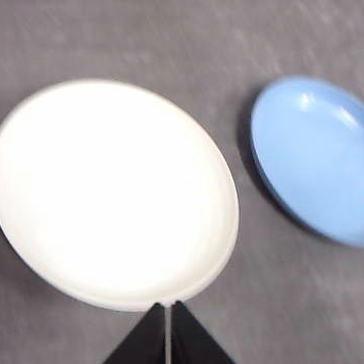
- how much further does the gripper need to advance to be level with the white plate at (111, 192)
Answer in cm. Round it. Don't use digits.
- twenty-six centimetres
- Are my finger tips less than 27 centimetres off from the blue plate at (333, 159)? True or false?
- false
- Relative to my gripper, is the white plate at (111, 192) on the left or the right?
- left
